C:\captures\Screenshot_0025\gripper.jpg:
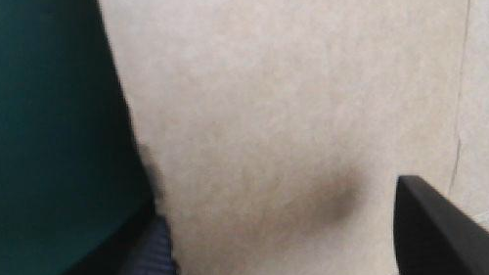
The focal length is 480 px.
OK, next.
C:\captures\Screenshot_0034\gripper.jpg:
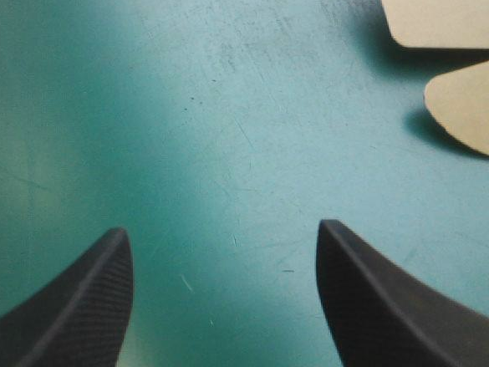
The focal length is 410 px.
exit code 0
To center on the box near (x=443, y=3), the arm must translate right.
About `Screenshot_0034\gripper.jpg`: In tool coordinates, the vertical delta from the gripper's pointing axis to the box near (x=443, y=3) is 2 in up.
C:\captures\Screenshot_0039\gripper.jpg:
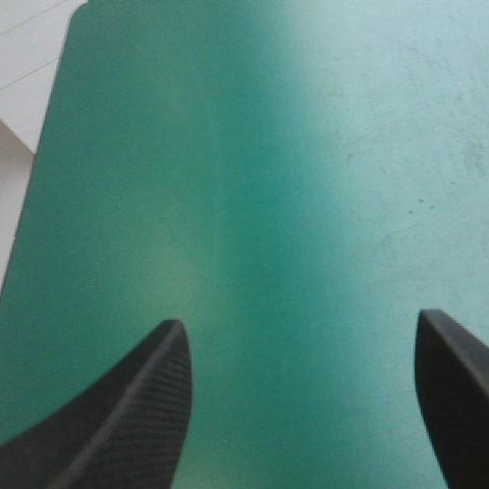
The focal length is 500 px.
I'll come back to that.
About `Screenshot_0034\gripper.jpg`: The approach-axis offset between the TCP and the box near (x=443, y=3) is 13 in.
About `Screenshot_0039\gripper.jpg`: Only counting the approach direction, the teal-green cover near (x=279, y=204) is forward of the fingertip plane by 12 in.
